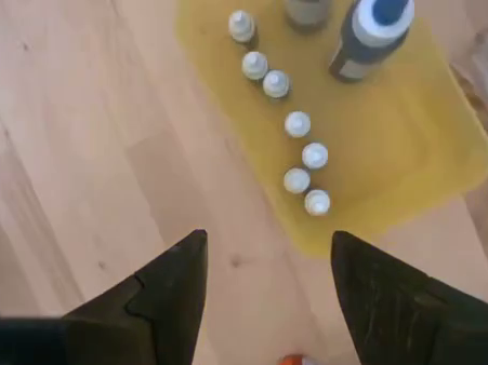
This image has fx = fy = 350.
Question: Suppose the picture is spun 180°: on which side of the white-topped bottle located at x=242, y=23 does the blue-topped bottle located at x=374, y=28 land, right or left?
[1] right
[2] left
Answer: 2

Question: Compared with the blue-topped bottle located at x=374, y=28, which side edge of the frame is the white-topped bottle located at x=242, y=23 closer to, right or left?
[1] left
[2] right
Answer: 1

